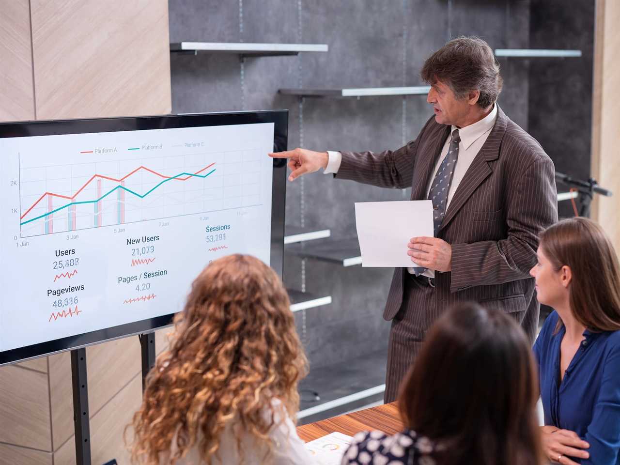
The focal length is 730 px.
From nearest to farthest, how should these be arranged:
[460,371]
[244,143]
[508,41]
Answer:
[460,371] → [244,143] → [508,41]

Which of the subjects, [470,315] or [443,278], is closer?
[470,315]

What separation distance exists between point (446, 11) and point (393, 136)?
76cm

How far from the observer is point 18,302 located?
1.84 meters

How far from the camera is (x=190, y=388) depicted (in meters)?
1.21

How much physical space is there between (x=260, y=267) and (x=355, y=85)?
99.4 inches

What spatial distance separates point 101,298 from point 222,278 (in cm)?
89

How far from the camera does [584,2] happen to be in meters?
4.19

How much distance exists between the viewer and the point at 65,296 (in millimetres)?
1929

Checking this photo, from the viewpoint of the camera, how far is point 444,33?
396 centimetres

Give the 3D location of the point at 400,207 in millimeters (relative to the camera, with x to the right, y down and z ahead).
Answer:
(273, -75, 2209)

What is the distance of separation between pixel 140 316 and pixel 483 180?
1.10 metres

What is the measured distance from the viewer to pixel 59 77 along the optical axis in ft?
7.10

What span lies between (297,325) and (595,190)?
1.77 metres

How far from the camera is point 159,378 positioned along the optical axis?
1264mm

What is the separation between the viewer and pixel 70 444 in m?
2.33

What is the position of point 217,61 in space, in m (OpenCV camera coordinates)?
(-0.40, -0.73, 3.13)

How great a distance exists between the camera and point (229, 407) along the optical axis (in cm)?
119

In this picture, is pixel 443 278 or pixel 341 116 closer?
pixel 443 278

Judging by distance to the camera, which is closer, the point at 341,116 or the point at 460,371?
the point at 460,371

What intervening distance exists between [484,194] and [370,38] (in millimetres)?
1695

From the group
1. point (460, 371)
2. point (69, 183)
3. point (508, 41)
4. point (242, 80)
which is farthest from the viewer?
point (508, 41)

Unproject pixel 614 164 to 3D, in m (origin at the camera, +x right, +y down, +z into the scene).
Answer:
(1.80, -0.40, 4.31)
